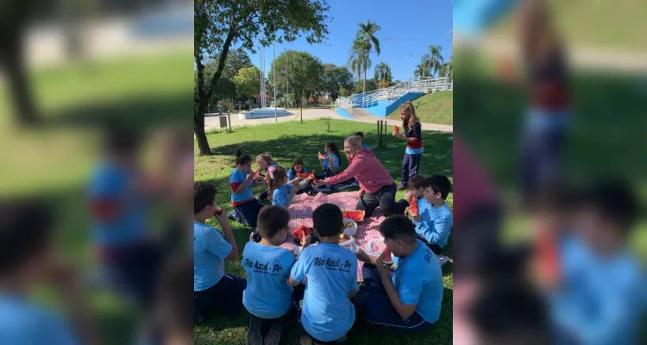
(1) How far is the light blue school uniform shirt @ x=327, y=290 from the red and white checkered picnic blanket @ x=343, y=203 in feet? Format: JSON
Solution: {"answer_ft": 7.2}
(2) depth of the boy sitting cross-legged @ x=212, y=258
Give it in feet. Format: JSON
Solution: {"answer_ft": 7.2}
(3) Need to know the nearer one: the dark trousers @ x=383, y=306 or the red and white checkered picnic blanket. Format: JSON
Solution: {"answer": "dark trousers"}
